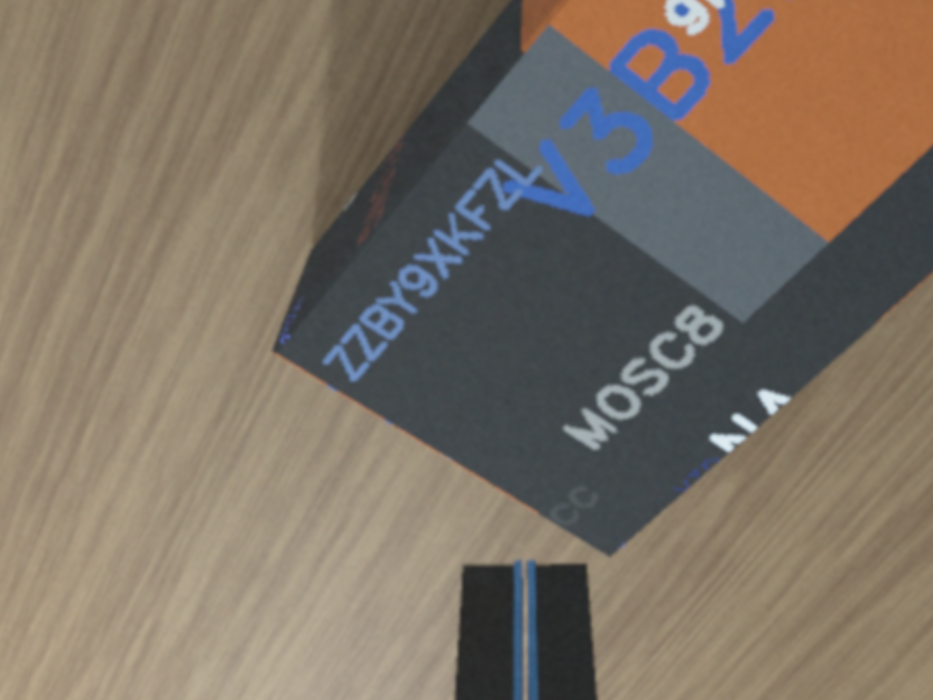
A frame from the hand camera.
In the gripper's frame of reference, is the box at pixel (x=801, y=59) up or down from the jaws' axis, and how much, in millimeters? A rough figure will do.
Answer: Up: 61 mm
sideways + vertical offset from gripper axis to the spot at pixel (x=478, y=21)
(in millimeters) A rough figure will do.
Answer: Left: 8 mm, up: 54 mm
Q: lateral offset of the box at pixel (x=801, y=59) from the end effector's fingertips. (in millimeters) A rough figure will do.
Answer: Right: 44 mm
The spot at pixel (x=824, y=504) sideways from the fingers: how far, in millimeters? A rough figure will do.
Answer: Right: 75 mm
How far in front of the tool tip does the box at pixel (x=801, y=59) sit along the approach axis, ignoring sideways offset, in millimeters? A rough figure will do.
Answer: About 53 mm
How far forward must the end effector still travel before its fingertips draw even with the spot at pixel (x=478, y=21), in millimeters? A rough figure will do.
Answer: About 93 mm
